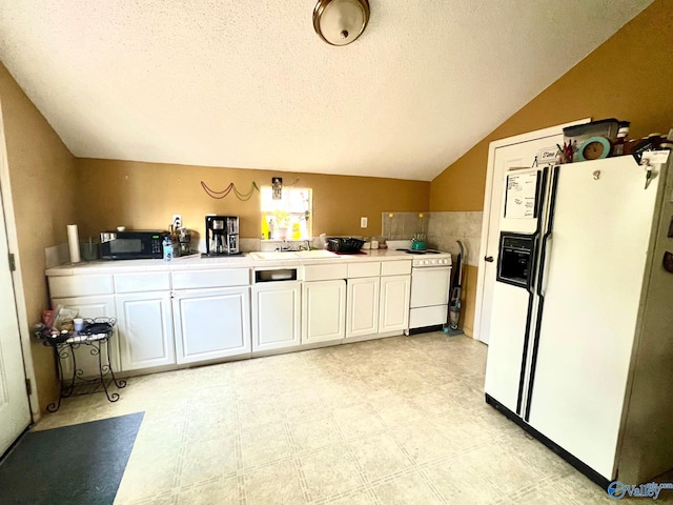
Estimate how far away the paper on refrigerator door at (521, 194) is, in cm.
184.3
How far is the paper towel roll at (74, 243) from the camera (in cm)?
232.0
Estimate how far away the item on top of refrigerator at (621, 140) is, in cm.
157.3
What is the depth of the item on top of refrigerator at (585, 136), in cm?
168.5
